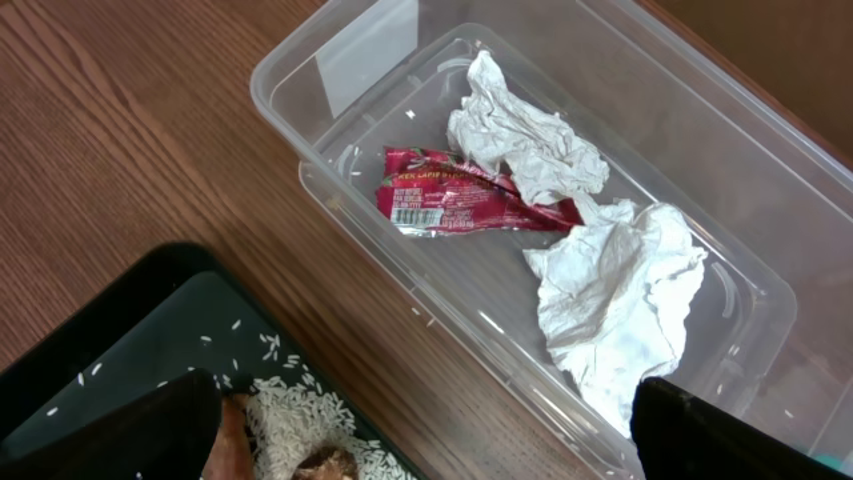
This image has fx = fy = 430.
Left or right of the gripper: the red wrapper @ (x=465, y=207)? right
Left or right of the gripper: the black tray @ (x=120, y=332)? left
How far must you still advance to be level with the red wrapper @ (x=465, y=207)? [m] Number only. 0.191
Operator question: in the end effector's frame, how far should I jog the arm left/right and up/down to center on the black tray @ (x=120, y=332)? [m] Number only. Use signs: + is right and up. [-0.188, -0.093]
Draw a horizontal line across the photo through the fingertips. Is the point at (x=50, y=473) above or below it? below
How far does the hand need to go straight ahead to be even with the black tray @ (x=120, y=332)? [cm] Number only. 14.0
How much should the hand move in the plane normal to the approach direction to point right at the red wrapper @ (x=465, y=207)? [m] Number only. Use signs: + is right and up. [0.025, -0.031]
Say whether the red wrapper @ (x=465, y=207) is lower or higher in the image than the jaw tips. higher
